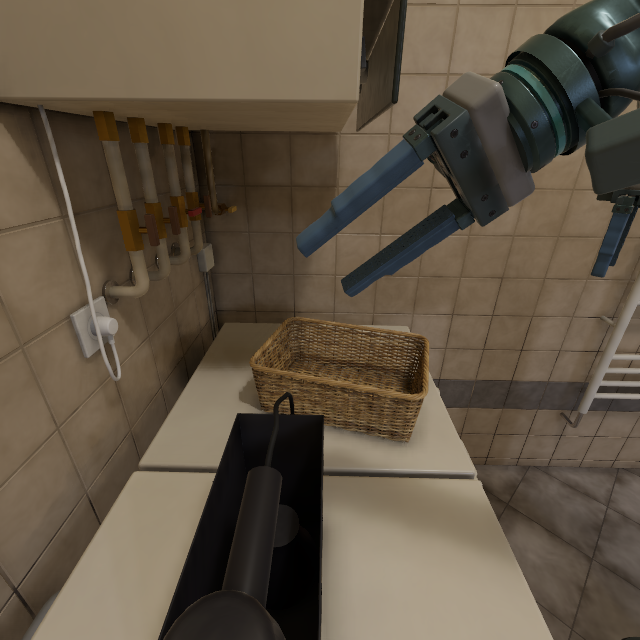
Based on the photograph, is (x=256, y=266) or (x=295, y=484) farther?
(x=256, y=266)

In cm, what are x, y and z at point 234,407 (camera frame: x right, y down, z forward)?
(-19.1, 19.6, 75.1)

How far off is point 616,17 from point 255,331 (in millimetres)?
990

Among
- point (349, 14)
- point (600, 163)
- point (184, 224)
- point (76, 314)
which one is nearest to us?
point (600, 163)

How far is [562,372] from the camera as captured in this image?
138.6 centimetres

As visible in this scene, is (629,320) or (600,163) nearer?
(600,163)

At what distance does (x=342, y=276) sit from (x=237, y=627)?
1.097 m

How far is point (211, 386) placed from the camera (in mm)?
818

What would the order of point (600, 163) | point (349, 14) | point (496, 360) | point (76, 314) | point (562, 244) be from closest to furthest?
point (600, 163), point (349, 14), point (76, 314), point (562, 244), point (496, 360)

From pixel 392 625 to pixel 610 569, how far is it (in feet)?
4.519

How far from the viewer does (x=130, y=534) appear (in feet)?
1.638

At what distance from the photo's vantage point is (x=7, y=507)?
1.473 feet

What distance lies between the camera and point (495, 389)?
1.431 meters

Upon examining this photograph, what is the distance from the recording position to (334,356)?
877 mm

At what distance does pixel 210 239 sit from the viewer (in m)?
1.173

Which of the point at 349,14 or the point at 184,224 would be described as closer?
the point at 349,14

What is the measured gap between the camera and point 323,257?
3.912 feet

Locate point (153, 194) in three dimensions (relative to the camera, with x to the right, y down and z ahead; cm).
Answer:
(-32.6, -24.6, 65.8)

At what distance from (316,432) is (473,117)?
36.9cm

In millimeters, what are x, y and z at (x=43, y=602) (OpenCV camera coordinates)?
(-420, 429, 510)

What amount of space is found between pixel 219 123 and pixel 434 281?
2.818ft

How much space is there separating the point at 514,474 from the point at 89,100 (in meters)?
1.951

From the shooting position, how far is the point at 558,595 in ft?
3.769
